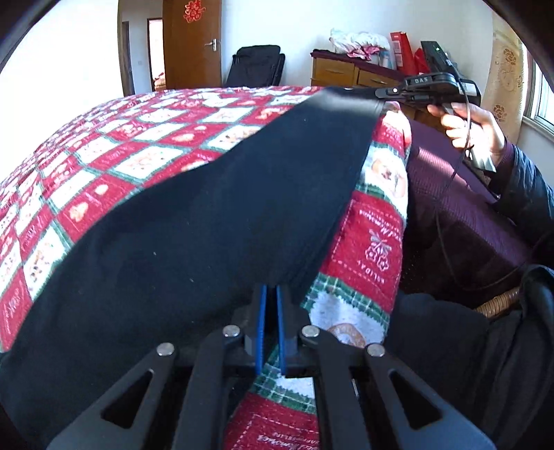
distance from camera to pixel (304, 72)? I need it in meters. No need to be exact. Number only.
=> 1.60
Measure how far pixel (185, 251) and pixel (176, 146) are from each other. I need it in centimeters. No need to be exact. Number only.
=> 21
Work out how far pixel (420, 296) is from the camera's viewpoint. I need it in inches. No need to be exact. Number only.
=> 7
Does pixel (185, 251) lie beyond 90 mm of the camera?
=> yes
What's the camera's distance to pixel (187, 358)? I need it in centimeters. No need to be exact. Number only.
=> 6
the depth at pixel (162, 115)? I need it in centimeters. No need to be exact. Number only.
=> 42
